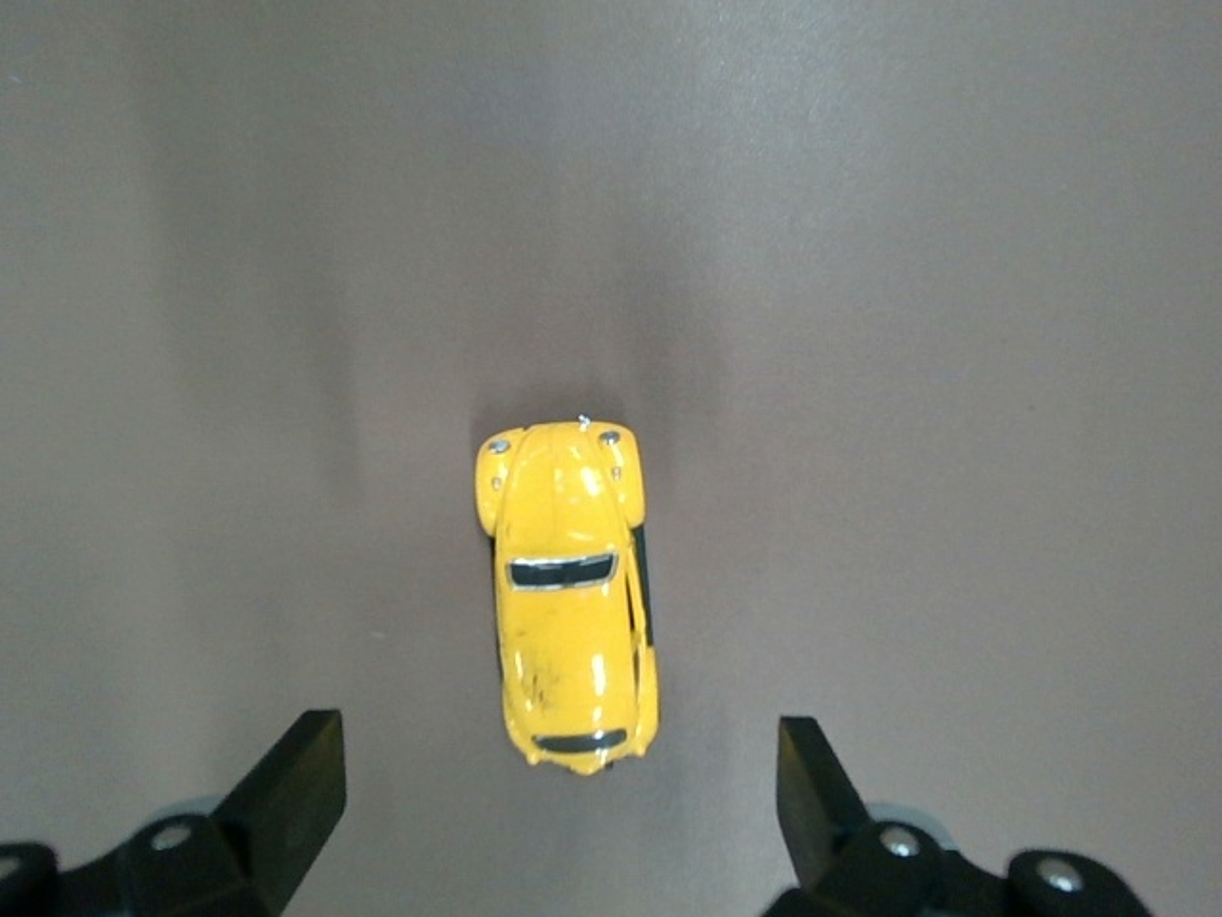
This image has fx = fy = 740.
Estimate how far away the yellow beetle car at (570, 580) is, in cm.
21.6
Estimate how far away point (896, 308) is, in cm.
22.3
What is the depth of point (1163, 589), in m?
0.234
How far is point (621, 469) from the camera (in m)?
0.208
